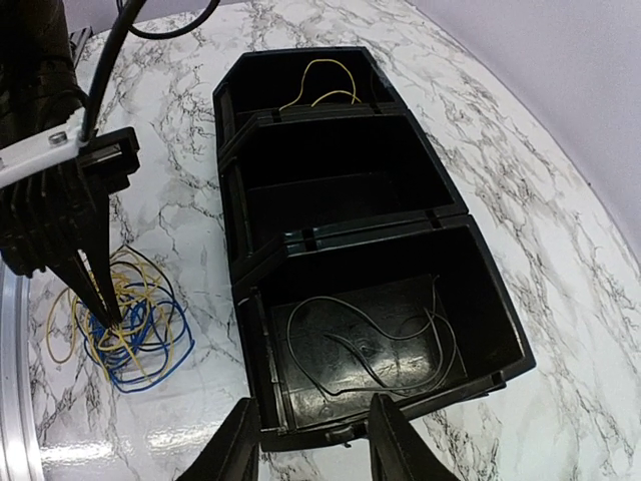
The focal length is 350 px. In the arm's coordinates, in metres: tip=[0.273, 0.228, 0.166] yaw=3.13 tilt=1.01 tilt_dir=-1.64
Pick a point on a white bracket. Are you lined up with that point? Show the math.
White bracket: at (40, 159)
Going straight down, the gripper lands at: (295, 422)
Gap right in the image ≈ -0.100 m
Gap up in the image ≈ 0.068 m
Image right, in the arm's axes = (cos(yaw), sin(yaw)) = (cos(3.13), sin(3.13)) = (-1.000, 0.012)
Image up, in the arm's axes = (-sin(yaw), cos(yaw)) = (-0.012, -1.000)
Move = gap right × image right + gap up × image up = -0.100 × (-1.000, 0.012) + 0.068 × (-0.012, -1.000) = (0.099, -0.069) m
New position = tip + move = (0.273, 0.228) + (0.099, -0.069) = (0.372, 0.159) m
Length of the move = √(0.099² + (-0.069)²) = 0.121 m
Lined up (within 0.02 m)? 0.121 ≥ 0.02, so no
